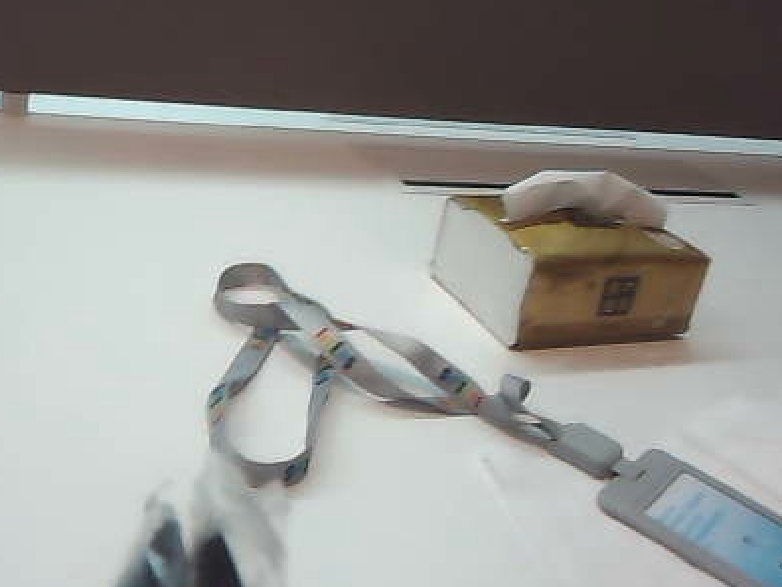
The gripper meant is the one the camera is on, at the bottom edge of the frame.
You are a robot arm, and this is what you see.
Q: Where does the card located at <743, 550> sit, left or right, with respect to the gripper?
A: right
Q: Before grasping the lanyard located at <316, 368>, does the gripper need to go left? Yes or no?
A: no
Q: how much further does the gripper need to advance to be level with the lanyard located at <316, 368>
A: 30.5 cm
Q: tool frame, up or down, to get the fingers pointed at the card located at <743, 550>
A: down
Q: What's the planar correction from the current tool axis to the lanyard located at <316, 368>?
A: 2.9 cm right; 22.5 cm down
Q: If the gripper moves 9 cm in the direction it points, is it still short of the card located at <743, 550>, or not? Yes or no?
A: yes
